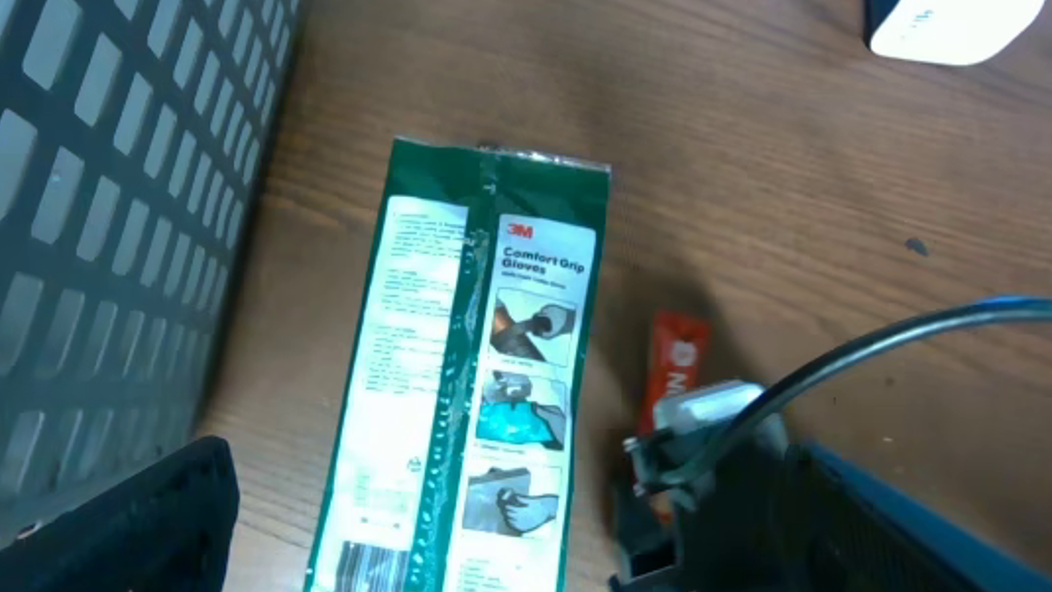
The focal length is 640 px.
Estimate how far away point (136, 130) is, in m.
0.21
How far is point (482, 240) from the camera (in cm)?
38.3
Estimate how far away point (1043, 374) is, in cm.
39.5
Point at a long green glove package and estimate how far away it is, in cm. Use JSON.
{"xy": [445, 510], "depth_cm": 34.2}
